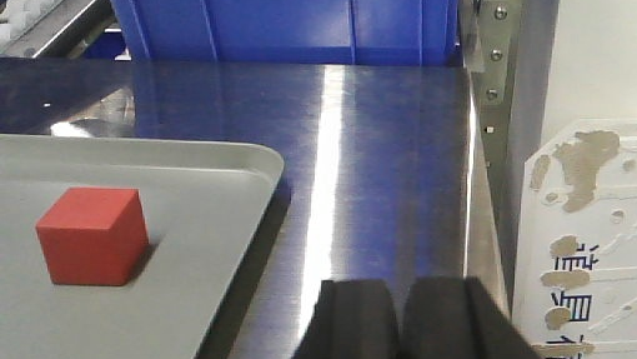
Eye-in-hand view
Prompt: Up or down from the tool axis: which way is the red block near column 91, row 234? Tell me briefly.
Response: The gripper should go down.

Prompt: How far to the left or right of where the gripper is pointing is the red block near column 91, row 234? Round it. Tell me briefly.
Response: My estimate is 15 cm to the left.

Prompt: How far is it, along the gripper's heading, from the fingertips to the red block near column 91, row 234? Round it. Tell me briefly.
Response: About 17 cm along the axis.

